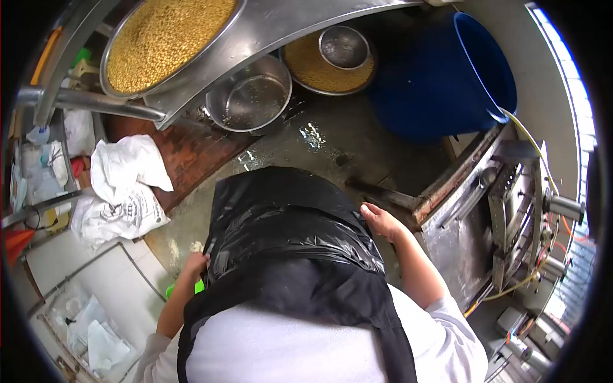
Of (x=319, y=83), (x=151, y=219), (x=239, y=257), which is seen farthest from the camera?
(x=151, y=219)

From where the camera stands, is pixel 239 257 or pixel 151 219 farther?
pixel 151 219

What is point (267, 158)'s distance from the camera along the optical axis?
4.265 ft

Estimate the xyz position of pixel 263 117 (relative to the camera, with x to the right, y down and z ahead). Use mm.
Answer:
(-229, -466, 1103)

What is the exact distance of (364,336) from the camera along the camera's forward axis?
0.142 metres

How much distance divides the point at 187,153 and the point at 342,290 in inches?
50.19

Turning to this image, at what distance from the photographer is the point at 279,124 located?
1.286 m

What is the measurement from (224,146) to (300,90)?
66.6cm

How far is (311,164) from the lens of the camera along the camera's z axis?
1.335 meters

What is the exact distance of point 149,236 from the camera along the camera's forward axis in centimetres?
134.8

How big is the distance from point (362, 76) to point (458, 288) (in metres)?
1.266

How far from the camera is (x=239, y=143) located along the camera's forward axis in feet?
3.894

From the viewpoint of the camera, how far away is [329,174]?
1339 mm

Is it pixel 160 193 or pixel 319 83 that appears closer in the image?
pixel 319 83

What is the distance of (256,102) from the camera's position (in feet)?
3.584

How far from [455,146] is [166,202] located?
7.411 feet

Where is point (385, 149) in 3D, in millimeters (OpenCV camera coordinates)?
(611, -336, 1334)

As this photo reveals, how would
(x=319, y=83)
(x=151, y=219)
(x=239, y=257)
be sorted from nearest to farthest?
(x=239, y=257)
(x=319, y=83)
(x=151, y=219)

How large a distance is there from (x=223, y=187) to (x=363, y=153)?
98.1 cm

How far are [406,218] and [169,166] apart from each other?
1.425 metres

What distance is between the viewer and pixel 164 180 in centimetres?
110.8

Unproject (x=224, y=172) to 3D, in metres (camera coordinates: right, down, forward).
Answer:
(-0.546, -0.160, 1.301)
